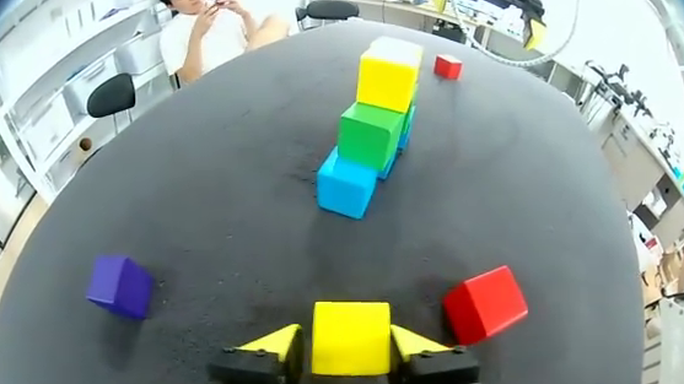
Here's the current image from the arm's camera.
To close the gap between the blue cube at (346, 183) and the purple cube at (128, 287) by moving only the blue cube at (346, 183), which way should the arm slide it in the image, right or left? left
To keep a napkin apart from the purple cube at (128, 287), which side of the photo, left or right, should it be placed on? right
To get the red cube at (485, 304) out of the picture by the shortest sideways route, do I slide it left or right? right
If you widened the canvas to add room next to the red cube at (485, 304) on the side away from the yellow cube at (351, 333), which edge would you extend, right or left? right
